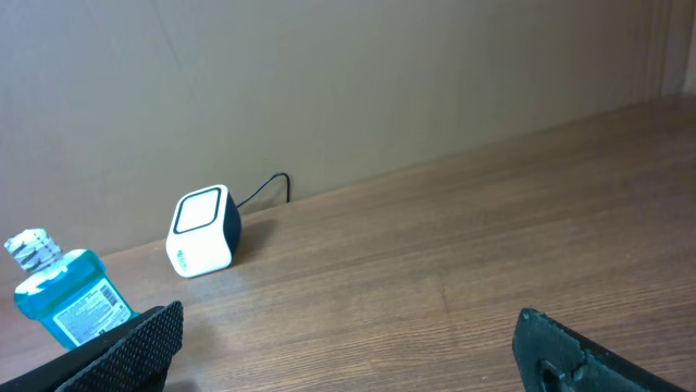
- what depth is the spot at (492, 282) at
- 0.340m, roughly.
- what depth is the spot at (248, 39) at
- 0.539m, roughly.
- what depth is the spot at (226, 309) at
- 0.427m, roughly.
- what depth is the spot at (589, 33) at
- 0.537m, roughly.
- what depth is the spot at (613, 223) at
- 0.359m, roughly.
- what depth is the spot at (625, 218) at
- 0.360m, roughly.
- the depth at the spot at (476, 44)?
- Estimated at 0.543m.
